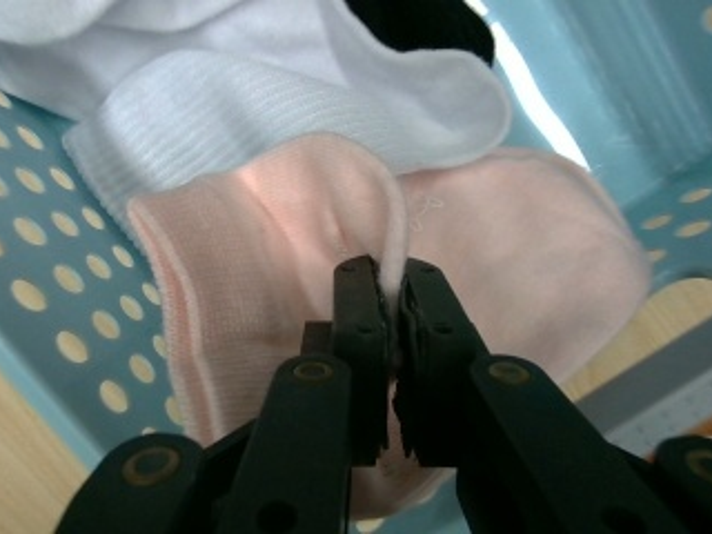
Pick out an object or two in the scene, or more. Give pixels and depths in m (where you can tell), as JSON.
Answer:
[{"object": "pink sock", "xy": [250, 243]}, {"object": "white sock", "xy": [205, 110], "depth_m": 0.147}]

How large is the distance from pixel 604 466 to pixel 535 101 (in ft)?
0.48

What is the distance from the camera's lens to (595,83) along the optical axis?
172 millimetres

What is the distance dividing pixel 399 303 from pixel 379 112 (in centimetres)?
7.4

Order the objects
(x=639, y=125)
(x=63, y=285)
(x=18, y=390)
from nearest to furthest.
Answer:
(x=18, y=390)
(x=63, y=285)
(x=639, y=125)

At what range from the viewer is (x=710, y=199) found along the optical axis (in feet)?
0.50

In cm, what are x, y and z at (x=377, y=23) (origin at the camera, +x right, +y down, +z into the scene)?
(0.6, -7.2, 14.2)

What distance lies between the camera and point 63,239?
0.424ft

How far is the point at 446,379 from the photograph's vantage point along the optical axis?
0.08 meters

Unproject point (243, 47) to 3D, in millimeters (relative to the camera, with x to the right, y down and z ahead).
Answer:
(-35, -69, 151)

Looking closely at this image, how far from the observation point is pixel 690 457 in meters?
0.06

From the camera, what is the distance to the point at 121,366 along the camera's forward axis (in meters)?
0.12

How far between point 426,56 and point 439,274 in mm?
76

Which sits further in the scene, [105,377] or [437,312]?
[105,377]

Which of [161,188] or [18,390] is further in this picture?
[161,188]

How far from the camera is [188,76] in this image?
0.14 meters

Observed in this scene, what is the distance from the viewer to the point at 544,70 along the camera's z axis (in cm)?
17.0

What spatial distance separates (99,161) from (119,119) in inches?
0.60
